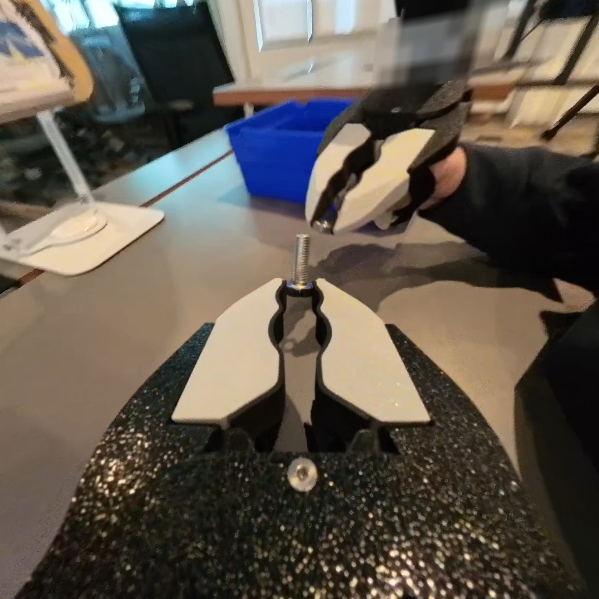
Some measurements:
**Question:** What's the distance from my viewpoint to the spot at <424, 230>?
**Answer:** About 0.338 meters from the camera.

**Question:** How far do you reckon the spot at <13, 559> is from the spot at <401, 306>?
**Answer:** 0.315 meters

**Question:** Compute the depth of the spot at <434, 230> in camera coordinates.
**Answer:** Roughly 0.337 meters from the viewpoint.

**Question:** Range to the spot at <219, 280>?
**Answer:** Depth: 0.296 meters.

**Question:** How far do you reckon the spot at <434, 230> is from the spot at <424, 230>?
**Answer:** Best guess: 0.013 meters.

**Question:** Of the spot at <238, 373> and the spot at <13, 559>, which sits deeper in the scene?
**Answer:** I think the spot at <13, 559>.

